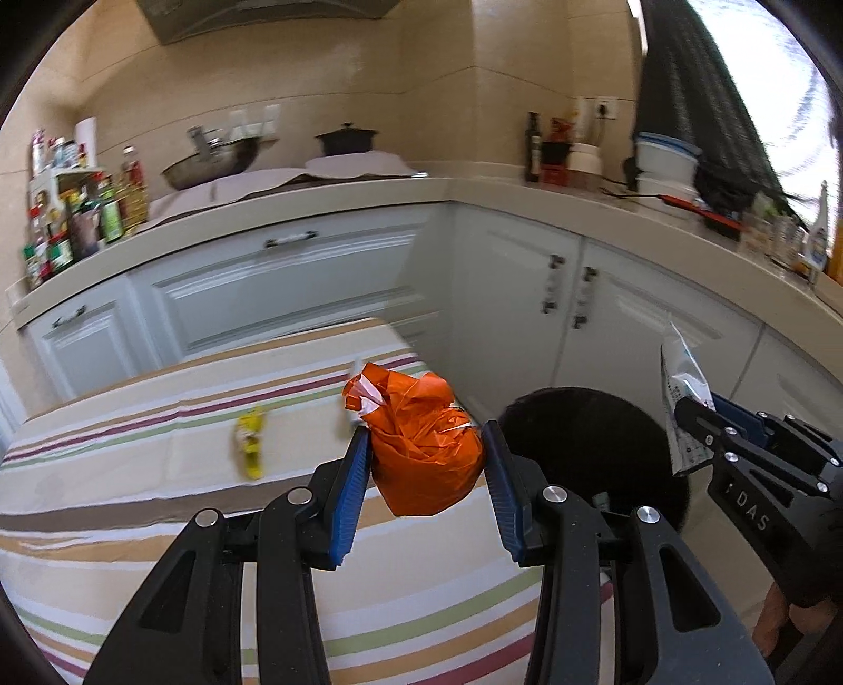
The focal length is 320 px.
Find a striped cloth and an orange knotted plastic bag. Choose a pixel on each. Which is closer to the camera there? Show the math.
Striped cloth: pixel (168, 448), depth: about 24.2 cm
Orange knotted plastic bag: pixel (425, 443), depth: about 10.1 cm
Comparison: 10.1 < 24.2
Closer: orange knotted plastic bag
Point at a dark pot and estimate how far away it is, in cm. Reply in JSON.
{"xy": [343, 141], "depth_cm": 77.9}
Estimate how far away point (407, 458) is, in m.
0.097
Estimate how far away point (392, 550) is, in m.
0.187
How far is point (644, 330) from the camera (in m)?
0.434
